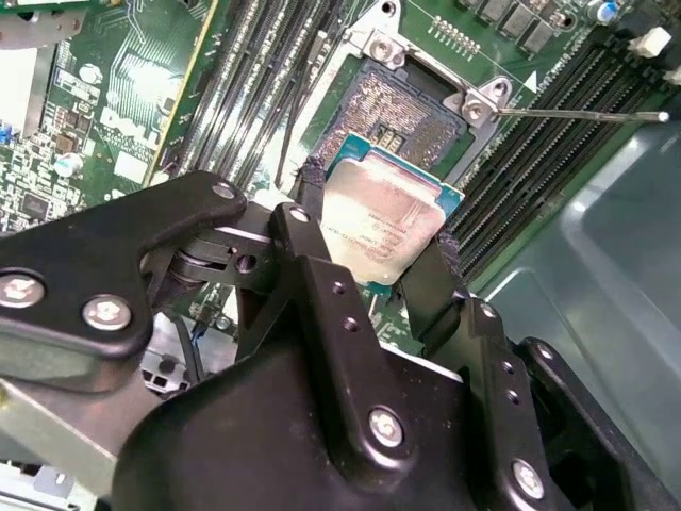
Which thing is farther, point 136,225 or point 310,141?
point 310,141

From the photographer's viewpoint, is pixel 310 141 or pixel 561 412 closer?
pixel 561 412

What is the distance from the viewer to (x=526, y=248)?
213 millimetres

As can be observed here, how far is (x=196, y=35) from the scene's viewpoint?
166mm

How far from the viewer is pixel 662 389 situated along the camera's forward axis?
129 mm

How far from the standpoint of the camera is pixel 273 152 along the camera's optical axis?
18.9cm

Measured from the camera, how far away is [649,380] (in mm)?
133

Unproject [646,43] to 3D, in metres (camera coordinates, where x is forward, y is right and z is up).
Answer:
(0.148, 0.109, 0.074)

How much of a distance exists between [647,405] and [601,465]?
0.205 feet

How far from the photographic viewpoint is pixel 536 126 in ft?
0.591

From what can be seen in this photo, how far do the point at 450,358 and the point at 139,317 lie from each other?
76mm

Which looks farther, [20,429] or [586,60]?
[586,60]

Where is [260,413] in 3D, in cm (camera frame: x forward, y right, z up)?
(6.1, -1.1, -2.3)

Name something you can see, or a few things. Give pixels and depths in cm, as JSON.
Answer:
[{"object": "cpu", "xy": [385, 213], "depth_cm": 14.4}, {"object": "thin locking lever", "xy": [580, 115], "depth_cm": 13.3}]

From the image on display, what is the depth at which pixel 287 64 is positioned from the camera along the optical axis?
0.169 meters

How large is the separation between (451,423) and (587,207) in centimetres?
15.7

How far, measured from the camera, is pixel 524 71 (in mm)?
170

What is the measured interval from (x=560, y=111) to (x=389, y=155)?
0.060 m
